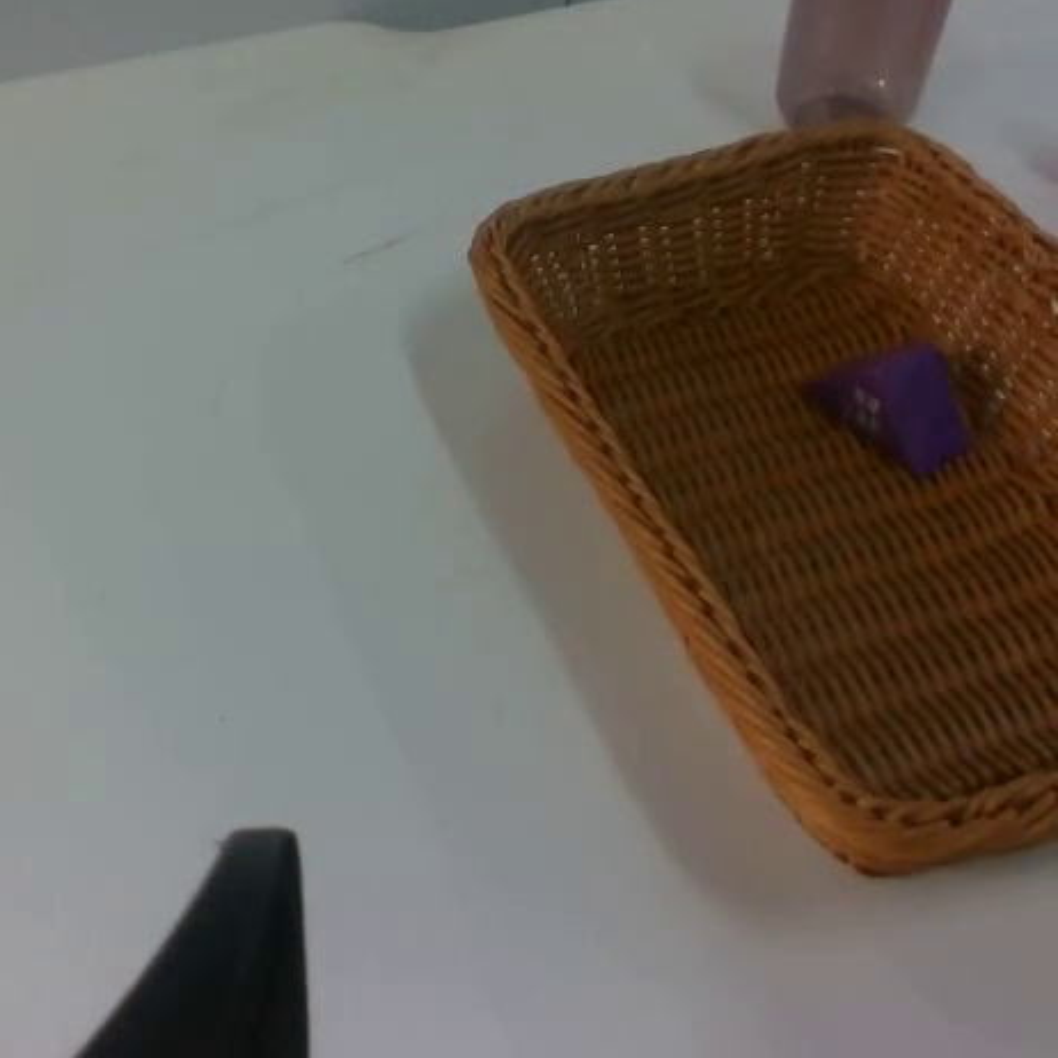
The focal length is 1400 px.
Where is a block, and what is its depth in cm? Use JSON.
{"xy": [894, 401], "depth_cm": 51.1}
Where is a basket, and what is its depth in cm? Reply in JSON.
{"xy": [603, 475], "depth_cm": 46.4}
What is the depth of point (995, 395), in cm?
52.7
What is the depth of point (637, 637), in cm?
48.8
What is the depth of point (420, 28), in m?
0.79
